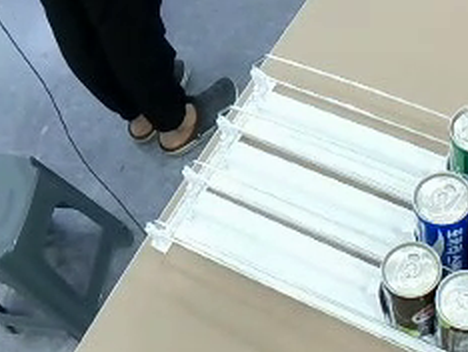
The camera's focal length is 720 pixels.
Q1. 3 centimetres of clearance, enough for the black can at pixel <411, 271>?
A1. No

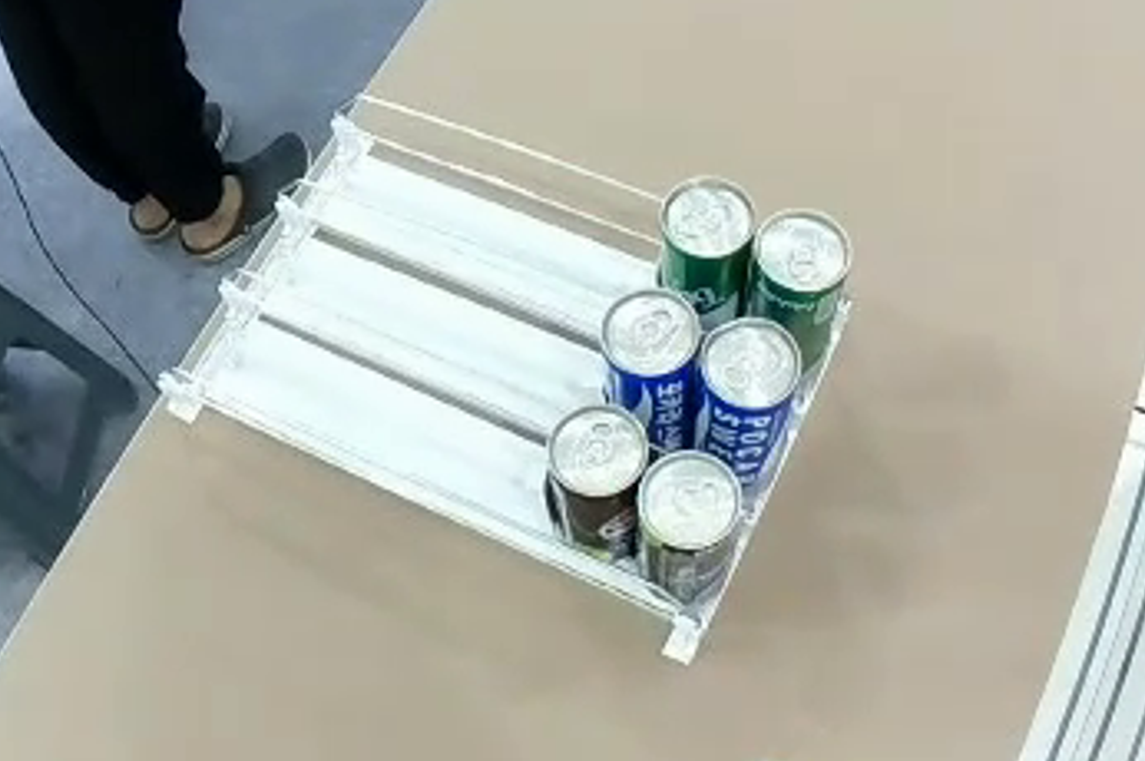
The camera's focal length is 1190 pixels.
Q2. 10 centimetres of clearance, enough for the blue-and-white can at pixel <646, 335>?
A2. Yes

